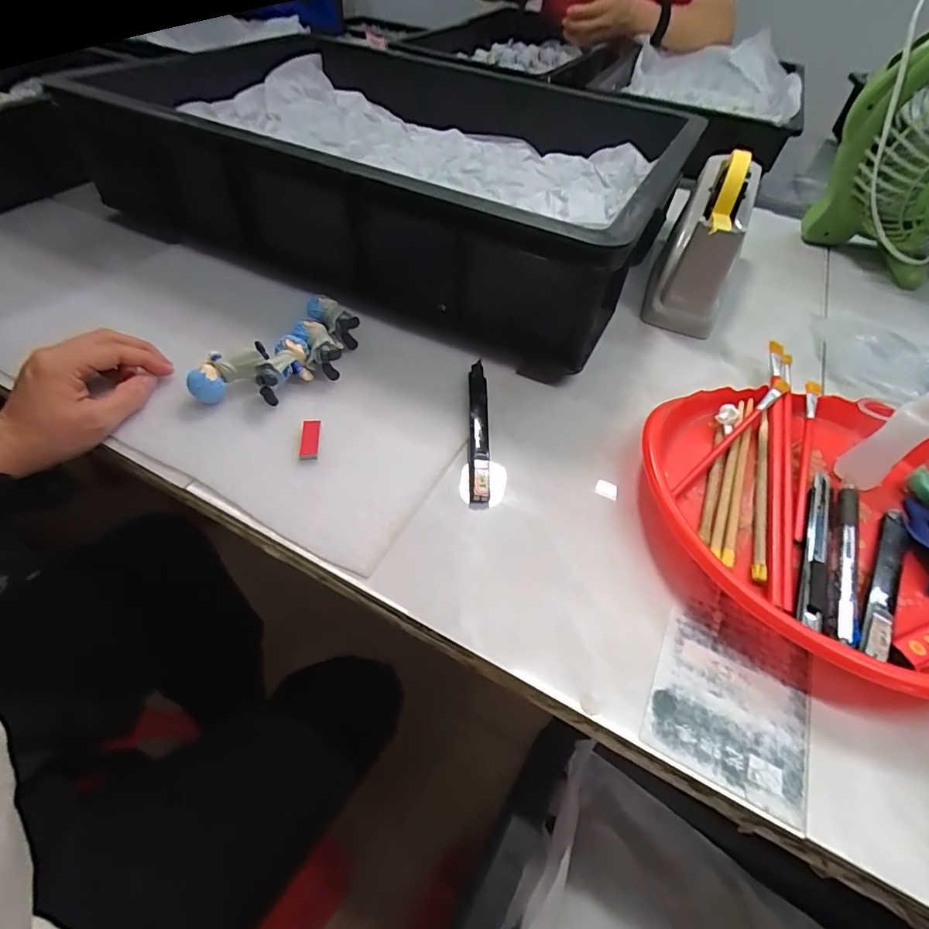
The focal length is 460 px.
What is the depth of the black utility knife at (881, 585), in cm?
29.5
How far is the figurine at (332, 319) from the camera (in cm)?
41.6
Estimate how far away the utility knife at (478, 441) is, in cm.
36.1
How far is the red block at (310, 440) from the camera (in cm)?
34.4
